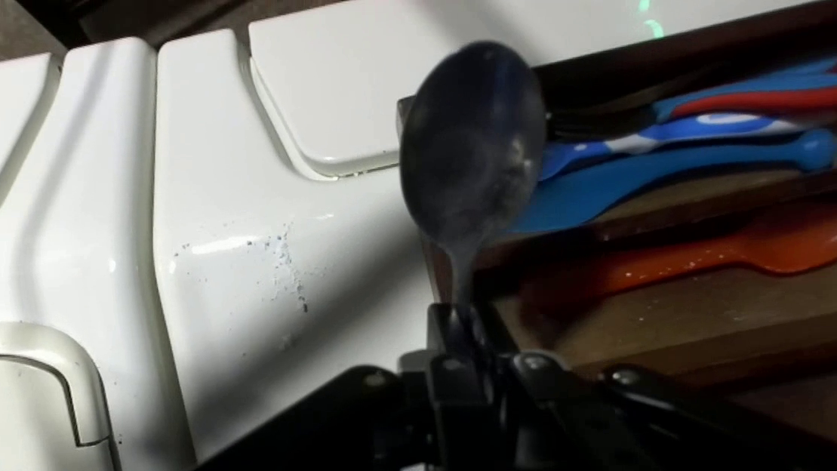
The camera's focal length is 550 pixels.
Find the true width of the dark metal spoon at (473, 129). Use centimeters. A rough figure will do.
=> 4 centimeters
